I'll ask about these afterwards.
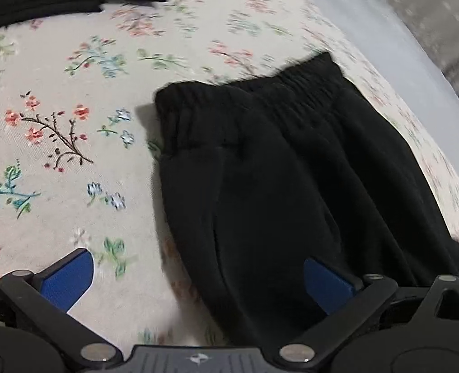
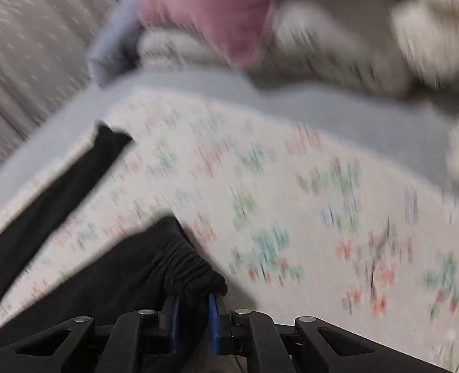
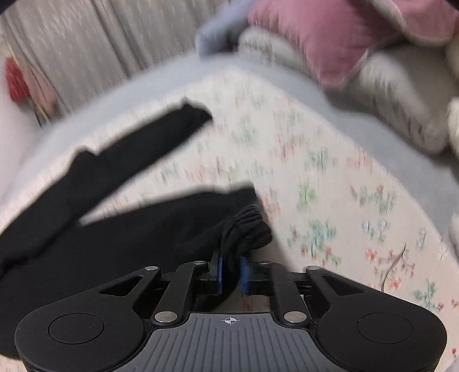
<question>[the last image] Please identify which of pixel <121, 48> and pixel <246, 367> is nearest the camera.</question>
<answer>pixel <246, 367></answer>
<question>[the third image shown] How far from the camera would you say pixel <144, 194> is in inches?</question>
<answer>11.2</answer>
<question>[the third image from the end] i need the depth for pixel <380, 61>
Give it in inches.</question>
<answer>24.2</answer>
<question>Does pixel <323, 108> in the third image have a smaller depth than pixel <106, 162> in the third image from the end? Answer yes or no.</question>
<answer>no</answer>
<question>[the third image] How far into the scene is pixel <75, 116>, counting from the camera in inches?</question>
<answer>38.1</answer>
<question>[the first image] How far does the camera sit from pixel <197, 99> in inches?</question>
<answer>8.6</answer>
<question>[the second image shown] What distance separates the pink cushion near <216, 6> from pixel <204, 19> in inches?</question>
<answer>1.0</answer>
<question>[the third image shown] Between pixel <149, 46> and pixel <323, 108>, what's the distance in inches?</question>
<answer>85.9</answer>
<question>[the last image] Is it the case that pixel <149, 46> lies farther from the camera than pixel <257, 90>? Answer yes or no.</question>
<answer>yes</answer>
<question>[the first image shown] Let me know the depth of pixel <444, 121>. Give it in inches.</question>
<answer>29.5</answer>
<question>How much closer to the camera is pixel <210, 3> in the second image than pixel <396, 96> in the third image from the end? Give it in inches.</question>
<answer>9.4</answer>
